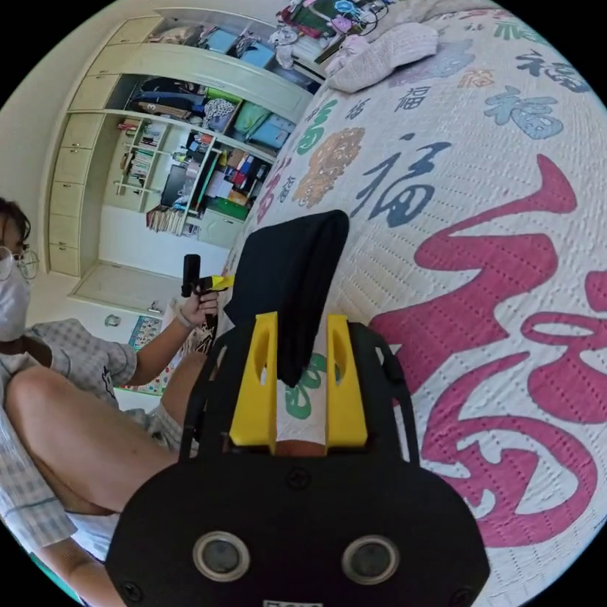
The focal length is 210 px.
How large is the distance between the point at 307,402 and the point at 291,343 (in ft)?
0.186

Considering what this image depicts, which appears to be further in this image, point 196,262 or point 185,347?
point 185,347

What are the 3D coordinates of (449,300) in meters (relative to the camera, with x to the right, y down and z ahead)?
(0.079, -0.003, 0.096)

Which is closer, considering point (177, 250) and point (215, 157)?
point (215, 157)

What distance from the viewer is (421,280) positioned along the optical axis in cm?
11.3

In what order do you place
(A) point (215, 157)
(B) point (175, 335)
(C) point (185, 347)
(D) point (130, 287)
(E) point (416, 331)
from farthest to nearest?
(D) point (130, 287) → (A) point (215, 157) → (C) point (185, 347) → (B) point (175, 335) → (E) point (416, 331)

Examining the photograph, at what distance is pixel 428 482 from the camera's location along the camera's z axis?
0.036m

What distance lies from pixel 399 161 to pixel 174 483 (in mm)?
244

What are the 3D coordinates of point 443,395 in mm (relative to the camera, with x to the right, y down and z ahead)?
(71, 45, 83)

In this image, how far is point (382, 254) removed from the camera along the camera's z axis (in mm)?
146

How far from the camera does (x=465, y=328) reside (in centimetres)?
8.4

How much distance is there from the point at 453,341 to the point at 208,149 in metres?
2.213

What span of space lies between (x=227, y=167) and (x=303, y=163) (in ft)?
6.682

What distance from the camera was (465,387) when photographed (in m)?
0.076

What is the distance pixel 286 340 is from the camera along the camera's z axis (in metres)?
0.181

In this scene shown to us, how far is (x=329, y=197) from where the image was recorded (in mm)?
238

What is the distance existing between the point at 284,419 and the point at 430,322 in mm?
174

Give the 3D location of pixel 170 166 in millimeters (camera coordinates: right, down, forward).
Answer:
(-1444, -1544, 1713)

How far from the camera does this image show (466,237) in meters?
0.093

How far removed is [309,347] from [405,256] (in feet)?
0.368

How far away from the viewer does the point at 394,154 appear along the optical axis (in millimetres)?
159

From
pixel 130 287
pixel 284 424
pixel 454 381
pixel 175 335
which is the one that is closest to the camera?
pixel 454 381

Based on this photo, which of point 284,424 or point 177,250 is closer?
point 284,424
